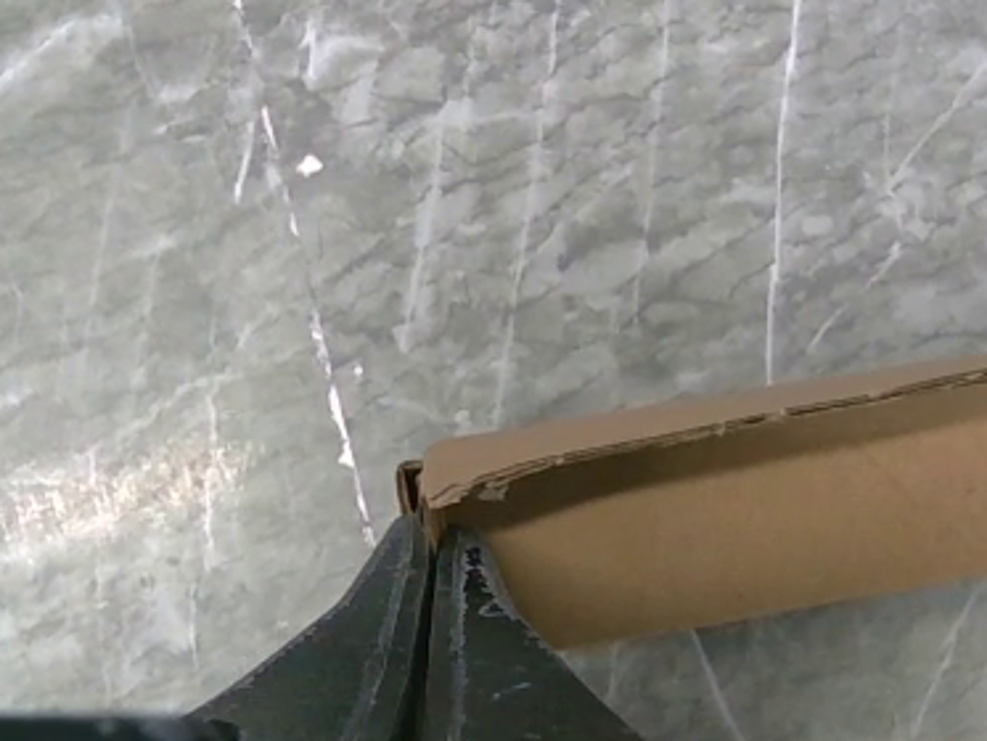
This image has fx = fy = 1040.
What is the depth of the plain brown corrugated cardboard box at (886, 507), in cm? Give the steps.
Real size ≈ 3.2 cm
Edges: (864, 378), (900, 589)
Apparent size = √((900 - 864)² + (589 - 378)²) = 214 px
Distance from the camera = focal length × real size / apparent size = 1040 × 3.2 / 214 = 15.6 cm
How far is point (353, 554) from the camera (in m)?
0.281
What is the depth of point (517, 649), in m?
0.096
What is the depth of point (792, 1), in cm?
32.4
